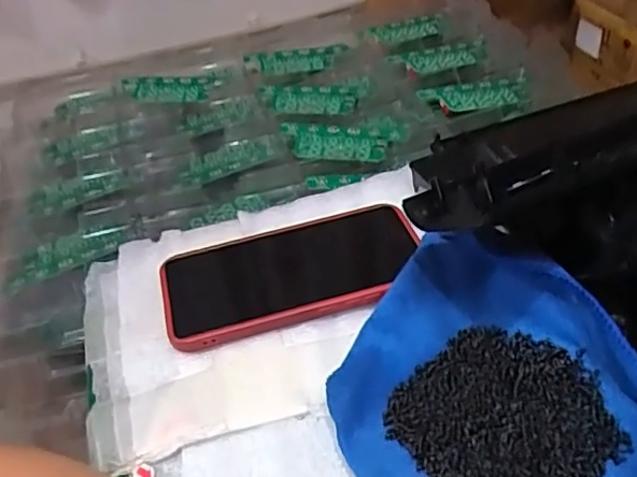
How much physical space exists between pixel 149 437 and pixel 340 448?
100 millimetres

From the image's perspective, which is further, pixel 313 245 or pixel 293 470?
pixel 313 245

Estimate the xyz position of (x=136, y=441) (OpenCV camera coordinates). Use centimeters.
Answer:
(-9.5, 10.6, 32.6)

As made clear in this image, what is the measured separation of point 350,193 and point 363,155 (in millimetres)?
182

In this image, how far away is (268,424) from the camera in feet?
1.062

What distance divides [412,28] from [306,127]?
0.807 feet

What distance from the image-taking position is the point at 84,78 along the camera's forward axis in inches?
32.27

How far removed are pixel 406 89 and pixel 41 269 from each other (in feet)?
1.377

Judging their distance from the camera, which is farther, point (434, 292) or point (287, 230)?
point (287, 230)

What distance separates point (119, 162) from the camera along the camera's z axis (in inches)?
27.12

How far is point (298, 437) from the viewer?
320 millimetres

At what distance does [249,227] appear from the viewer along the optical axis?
16.93 inches

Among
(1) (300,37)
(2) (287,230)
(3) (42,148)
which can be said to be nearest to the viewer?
(2) (287,230)

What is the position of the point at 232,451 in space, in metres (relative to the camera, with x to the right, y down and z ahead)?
(-0.043, 0.108, 0.316)

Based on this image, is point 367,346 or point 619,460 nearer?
point 619,460

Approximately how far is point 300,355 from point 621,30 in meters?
1.466

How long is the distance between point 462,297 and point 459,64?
1.499 ft

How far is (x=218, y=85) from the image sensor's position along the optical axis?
76.2 centimetres

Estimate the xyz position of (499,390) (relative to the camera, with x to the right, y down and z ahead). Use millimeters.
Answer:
(91, 77, 316)

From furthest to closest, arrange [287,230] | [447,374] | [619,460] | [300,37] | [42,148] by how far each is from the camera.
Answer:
[300,37] → [42,148] → [287,230] → [447,374] → [619,460]

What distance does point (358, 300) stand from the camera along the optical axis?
375 millimetres

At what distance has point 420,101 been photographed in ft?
2.282

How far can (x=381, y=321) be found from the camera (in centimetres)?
34.5
